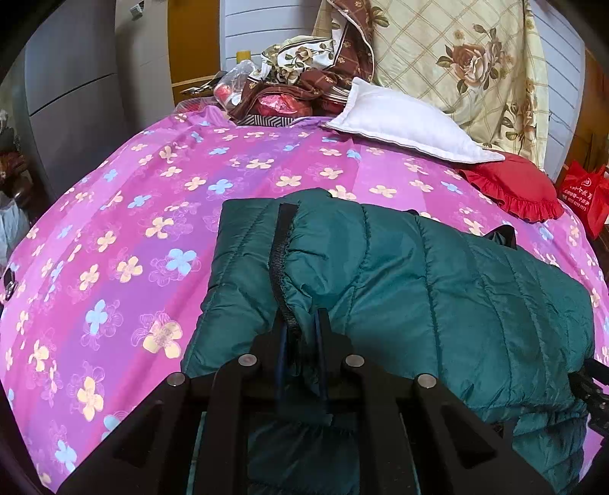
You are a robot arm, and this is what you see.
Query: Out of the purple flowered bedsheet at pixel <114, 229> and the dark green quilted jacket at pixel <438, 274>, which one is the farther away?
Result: the purple flowered bedsheet
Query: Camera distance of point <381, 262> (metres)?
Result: roughly 0.150 m
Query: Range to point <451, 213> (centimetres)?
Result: roughly 31.4 cm
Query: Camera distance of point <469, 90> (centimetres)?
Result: roughly 48.5 cm
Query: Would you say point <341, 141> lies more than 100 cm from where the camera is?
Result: nope
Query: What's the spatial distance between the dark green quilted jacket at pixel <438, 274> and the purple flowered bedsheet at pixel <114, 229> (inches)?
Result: roughly 15.7 in
